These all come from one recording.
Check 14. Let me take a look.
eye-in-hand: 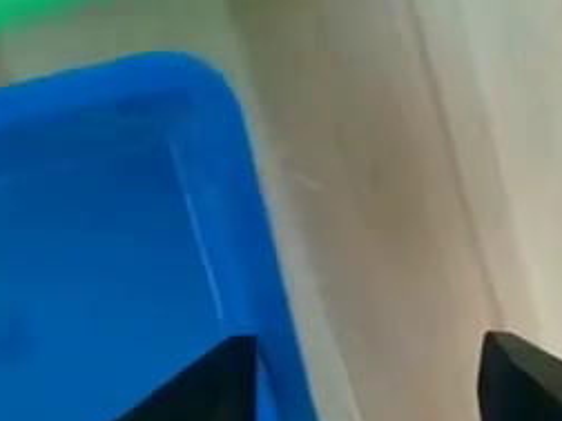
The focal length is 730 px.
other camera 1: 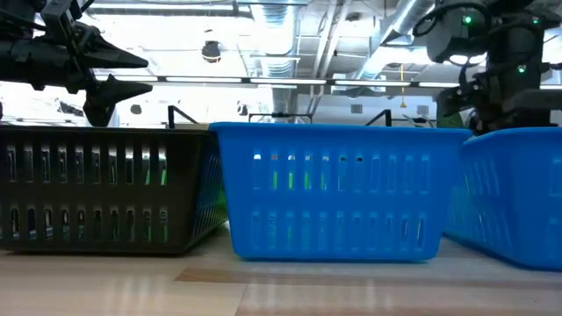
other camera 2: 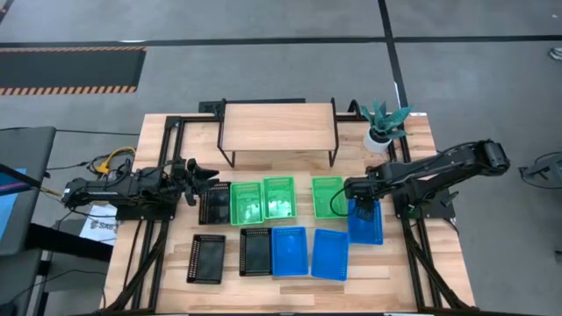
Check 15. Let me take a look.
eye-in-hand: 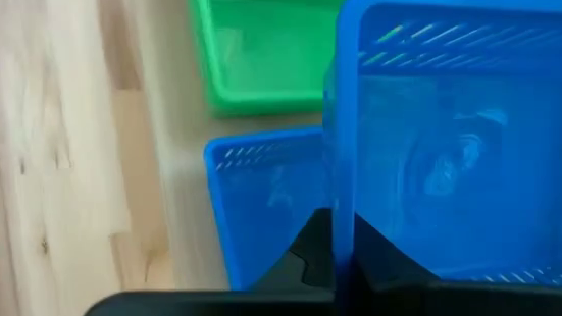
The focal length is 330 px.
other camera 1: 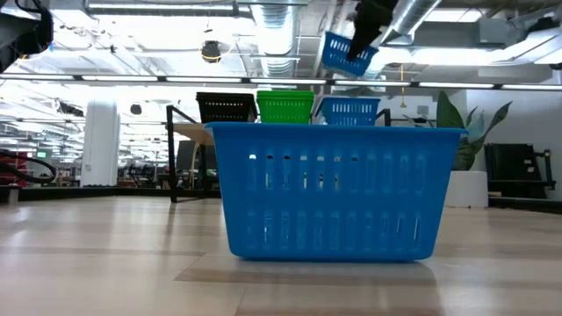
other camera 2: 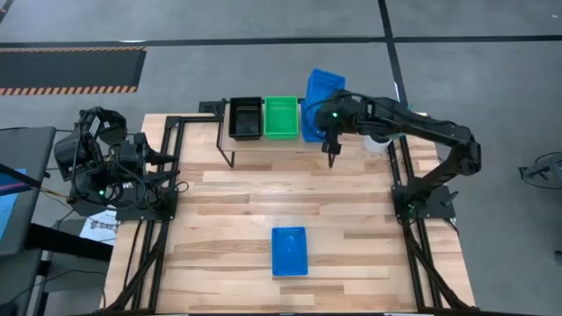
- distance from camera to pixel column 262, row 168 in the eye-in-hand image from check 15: 24.7 cm
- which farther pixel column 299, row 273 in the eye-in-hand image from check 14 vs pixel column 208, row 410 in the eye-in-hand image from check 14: pixel column 299, row 273 in the eye-in-hand image from check 14
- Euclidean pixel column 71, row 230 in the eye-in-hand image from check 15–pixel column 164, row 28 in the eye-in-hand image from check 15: 21.1 cm
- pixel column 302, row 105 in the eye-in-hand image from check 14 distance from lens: 13.9 cm
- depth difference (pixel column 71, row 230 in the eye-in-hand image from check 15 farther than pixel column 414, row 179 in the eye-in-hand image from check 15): 17.6 cm
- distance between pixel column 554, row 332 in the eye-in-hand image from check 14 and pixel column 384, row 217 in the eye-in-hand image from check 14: 4.6 cm
